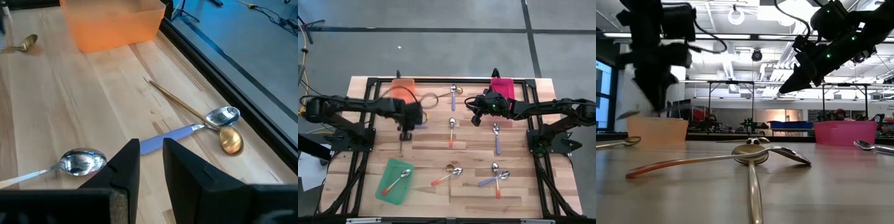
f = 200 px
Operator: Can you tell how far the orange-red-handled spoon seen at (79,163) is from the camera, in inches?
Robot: 9.1 inches
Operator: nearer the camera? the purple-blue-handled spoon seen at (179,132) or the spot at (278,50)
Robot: The purple-blue-handled spoon seen at (179,132)
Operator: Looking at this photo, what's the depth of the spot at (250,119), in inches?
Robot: 12.3 inches
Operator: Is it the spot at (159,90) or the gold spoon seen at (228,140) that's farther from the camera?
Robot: The spot at (159,90)
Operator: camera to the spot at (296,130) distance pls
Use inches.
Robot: 60.0 inches
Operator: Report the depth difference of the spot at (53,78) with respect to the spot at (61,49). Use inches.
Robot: -2.0 inches
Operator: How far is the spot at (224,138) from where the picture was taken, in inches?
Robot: 11.1 inches
